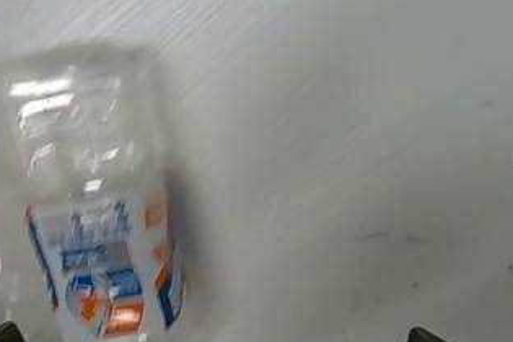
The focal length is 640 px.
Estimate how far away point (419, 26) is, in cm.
31.1
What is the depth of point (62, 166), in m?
0.353
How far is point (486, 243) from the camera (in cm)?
34.0
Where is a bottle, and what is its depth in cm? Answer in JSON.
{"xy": [80, 113], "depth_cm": 34.3}
